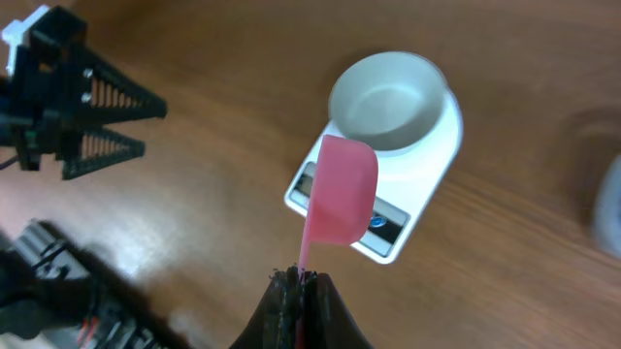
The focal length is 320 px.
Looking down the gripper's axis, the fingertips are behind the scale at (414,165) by 25 centimeters.
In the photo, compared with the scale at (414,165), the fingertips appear lower.
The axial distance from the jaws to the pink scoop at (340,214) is 3 centimeters.
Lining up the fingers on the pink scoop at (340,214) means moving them 1 centimeter to the right and 1 centimeter up.
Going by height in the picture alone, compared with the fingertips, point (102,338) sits lower.
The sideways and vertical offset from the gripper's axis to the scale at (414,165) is 12 centimeters to the right and 7 centimeters down.
